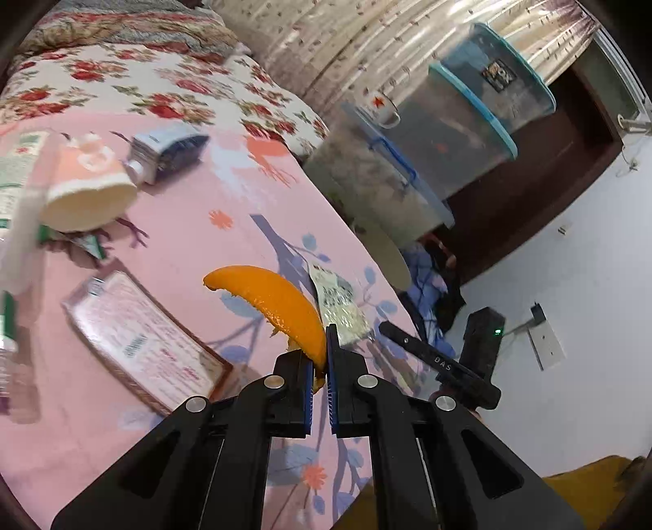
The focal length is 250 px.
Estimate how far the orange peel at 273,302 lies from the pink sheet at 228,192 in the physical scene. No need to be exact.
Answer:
around 28 centimetres
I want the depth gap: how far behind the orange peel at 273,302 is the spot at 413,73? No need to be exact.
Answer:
around 81 centimetres
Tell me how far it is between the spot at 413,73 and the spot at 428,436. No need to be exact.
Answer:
around 145 centimetres
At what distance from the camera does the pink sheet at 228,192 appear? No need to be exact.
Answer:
around 32 centimetres
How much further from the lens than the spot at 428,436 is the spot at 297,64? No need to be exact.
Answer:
around 105 centimetres
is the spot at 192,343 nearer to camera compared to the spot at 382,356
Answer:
yes
